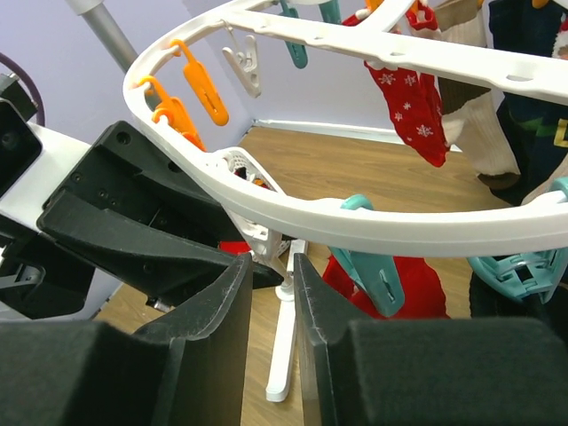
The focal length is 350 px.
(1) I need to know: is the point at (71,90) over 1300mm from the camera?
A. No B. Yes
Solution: A. No
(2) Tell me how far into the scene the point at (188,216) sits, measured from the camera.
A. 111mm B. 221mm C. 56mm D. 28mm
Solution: B. 221mm
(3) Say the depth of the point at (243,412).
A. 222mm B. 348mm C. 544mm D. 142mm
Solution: C. 544mm
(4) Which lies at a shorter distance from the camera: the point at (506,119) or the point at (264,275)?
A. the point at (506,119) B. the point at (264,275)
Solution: B. the point at (264,275)
